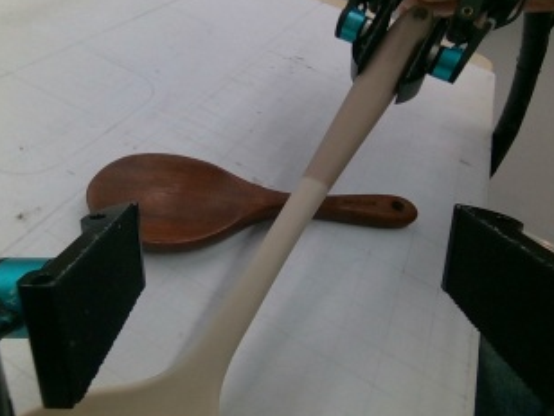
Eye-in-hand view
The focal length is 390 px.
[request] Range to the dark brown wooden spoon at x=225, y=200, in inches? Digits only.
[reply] 9.4
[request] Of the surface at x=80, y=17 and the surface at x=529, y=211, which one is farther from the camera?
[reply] surface at x=529, y=211
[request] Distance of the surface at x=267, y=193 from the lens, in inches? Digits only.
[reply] 9.8
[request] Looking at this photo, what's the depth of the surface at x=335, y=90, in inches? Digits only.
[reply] 15.3
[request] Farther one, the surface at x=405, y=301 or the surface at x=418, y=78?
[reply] surface at x=405, y=301
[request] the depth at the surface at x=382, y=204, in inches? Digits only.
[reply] 10.7
